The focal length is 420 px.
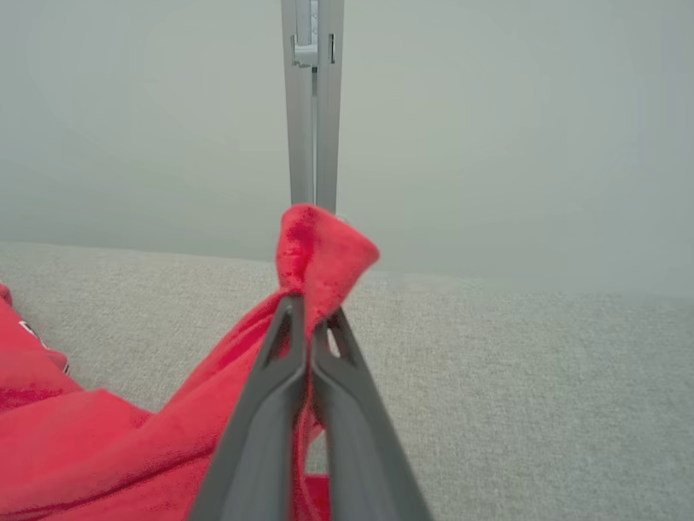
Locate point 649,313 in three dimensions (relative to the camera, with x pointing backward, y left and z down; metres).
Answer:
(-0.341, -0.226, 0.040)

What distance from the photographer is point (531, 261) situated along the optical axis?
573 mm

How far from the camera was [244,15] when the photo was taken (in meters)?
0.43

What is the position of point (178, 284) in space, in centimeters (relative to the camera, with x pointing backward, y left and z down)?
(-32.6, 13.6, 2.0)

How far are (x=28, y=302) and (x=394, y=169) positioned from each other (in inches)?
15.75

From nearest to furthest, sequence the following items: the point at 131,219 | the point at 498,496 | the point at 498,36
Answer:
the point at 498,496
the point at 498,36
the point at 131,219

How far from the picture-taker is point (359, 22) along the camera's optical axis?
42.8cm

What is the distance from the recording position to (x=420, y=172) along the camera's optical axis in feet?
1.70

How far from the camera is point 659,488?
224mm

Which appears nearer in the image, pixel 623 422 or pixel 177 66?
pixel 623 422

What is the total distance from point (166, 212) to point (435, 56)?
392 mm

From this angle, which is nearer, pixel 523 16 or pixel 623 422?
pixel 623 422

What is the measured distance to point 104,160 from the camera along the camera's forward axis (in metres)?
0.54

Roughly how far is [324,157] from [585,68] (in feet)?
0.91

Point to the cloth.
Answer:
[319, 254]

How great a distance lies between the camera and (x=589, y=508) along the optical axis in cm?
21.1

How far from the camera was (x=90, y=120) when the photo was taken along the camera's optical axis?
1.666 feet

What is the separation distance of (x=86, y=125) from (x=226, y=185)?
0.653 ft
